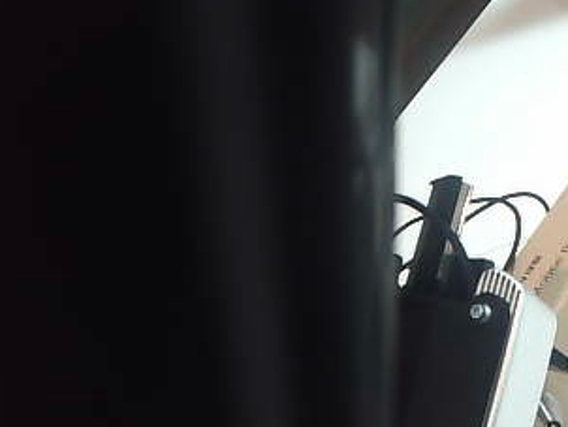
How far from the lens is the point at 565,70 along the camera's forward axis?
0.791 metres

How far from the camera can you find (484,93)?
910 mm

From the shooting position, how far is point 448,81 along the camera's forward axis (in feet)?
3.404

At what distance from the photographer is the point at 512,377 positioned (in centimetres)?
27.1

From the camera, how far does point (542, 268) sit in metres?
0.454

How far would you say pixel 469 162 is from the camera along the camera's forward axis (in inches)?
31.87
